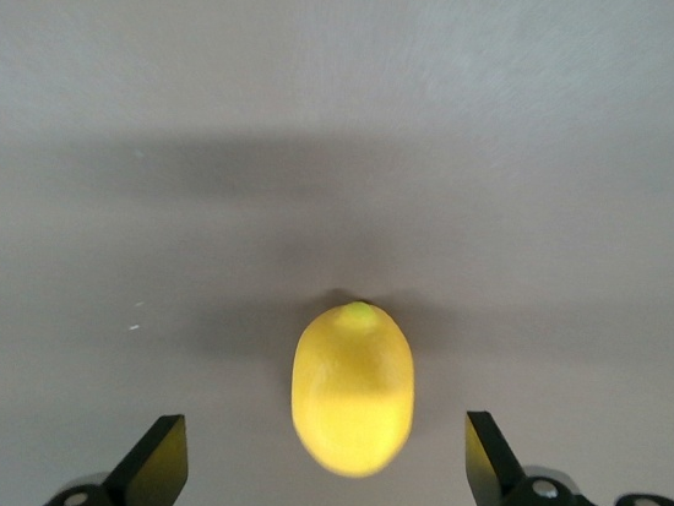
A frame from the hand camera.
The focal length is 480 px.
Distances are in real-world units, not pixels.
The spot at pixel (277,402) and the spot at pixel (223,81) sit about 17.8 cm from each other.
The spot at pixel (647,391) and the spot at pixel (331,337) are 18.3 cm apart.
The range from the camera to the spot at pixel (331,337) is 21.7 cm.
